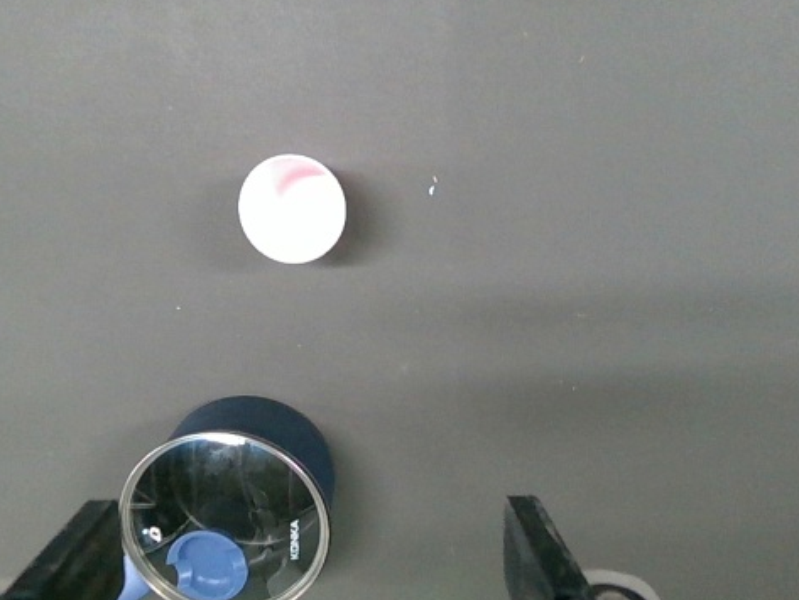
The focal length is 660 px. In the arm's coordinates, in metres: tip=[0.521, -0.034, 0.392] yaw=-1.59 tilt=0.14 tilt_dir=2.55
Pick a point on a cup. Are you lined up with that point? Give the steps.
Cup: pixel (293, 208)
Where the gripper would land: (381, 268)
Gap right in the image: about -0.060 m
Gap up in the image: about 0.056 m
Image right, in the arm's axes = (cos(yaw), sin(yaw)) = (cos(-1.59), sin(-1.59)) = (-0.019, -1.000)
Image up, in the arm's axes = (-sin(yaw), cos(yaw)) = (1.000, -0.019)
Move = gap right * image right + gap up * image up = -0.060 * (-0.019, -1.000) + 0.056 * (1.000, -0.019) = (0.057, 0.059) m
Target = tip + move = (0.521, -0.034) + (0.057, 0.059) = (0.578, 0.025) m
Distance to move = sqrt(0.057^2 + 0.059^2) = 0.082 m
Lined up (within 0.02 m)? 0.082 >= 0.02, so no
